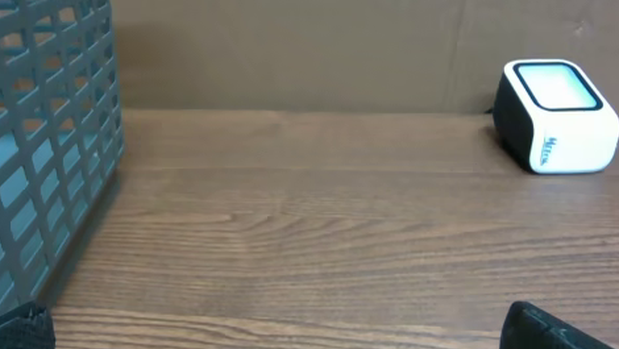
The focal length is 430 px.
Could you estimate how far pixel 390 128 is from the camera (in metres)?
0.567

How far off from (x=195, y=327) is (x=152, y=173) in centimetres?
22.6

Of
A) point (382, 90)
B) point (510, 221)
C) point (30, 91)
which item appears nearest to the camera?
point (30, 91)

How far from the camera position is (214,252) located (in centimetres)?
35.5

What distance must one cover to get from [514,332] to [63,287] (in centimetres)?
32.8

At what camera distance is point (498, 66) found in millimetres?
586

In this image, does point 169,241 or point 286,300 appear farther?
point 169,241

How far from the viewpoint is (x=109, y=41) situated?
0.377 m

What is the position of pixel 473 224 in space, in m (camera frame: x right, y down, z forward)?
(0.146, 0.045, 0.398)

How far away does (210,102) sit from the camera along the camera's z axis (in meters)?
0.616

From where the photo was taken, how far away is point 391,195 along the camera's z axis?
434mm

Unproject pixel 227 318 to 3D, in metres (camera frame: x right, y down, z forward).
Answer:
(-0.059, 0.102, 0.298)

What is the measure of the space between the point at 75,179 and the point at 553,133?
449 mm

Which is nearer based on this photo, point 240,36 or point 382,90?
point 240,36

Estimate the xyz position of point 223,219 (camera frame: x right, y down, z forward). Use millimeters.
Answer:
(-81, 42, 395)

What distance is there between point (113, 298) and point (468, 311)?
0.845 feet

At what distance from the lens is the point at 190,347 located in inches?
10.85

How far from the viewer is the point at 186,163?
48.1 centimetres

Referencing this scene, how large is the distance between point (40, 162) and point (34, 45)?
7.2 centimetres

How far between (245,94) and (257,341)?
402 mm

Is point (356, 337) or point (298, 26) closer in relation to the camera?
point (356, 337)

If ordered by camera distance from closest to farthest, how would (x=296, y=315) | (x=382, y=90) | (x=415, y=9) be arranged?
1. (x=296, y=315)
2. (x=415, y=9)
3. (x=382, y=90)

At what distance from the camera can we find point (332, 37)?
56.8 cm
